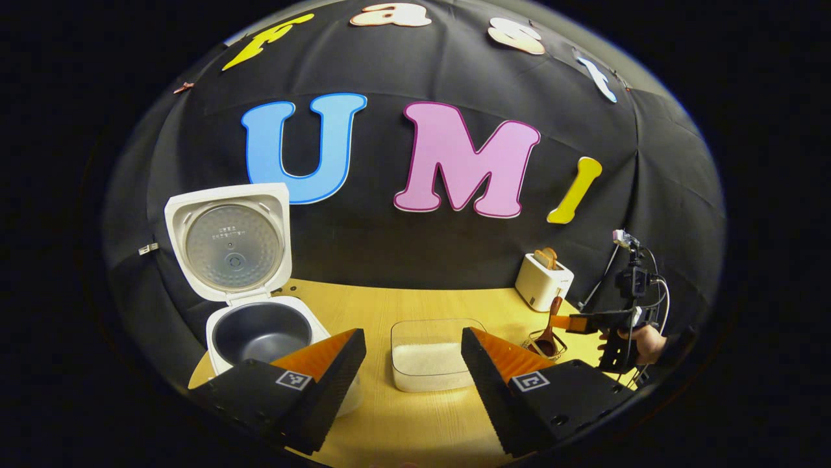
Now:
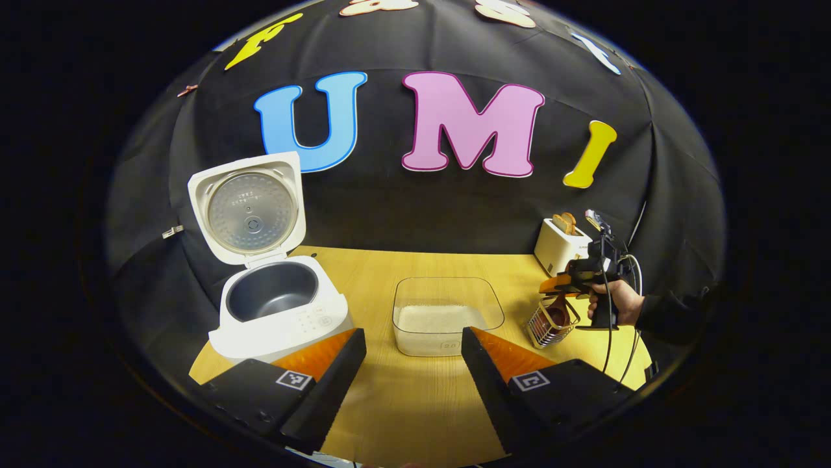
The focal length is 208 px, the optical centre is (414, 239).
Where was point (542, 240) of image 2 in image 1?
[523, 274]
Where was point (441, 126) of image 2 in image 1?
[438, 164]
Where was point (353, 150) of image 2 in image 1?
[343, 184]
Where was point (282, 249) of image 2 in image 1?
[266, 288]
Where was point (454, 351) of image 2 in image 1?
[450, 386]
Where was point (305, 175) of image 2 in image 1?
[291, 209]
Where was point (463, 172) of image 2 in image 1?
[454, 213]
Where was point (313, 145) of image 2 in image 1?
[300, 174]
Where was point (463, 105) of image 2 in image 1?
[462, 143]
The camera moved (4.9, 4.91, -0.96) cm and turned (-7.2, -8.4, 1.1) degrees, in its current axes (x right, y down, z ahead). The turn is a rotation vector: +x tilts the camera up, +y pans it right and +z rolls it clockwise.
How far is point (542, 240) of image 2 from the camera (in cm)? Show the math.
Match in image 1: (523, 274)
Lens distortion: too large to triangulate
Depth ≈ 63.4 cm
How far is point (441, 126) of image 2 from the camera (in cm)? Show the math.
Match in image 1: (438, 164)
Lens distortion: too large to triangulate
Depth ≈ 42.3 cm
